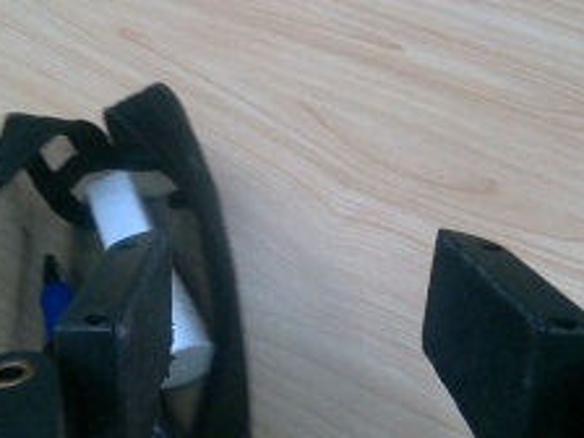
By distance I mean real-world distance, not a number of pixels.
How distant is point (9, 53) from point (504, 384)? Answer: 31.5 centimetres.
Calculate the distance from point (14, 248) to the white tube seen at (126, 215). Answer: 5.5 centimetres.
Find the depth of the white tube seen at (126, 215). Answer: 21.5 centimetres.
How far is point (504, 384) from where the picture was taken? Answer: 8.3 centimetres.
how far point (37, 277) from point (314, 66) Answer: 16.7 centimetres.
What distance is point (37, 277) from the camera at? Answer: 22.2 centimetres.
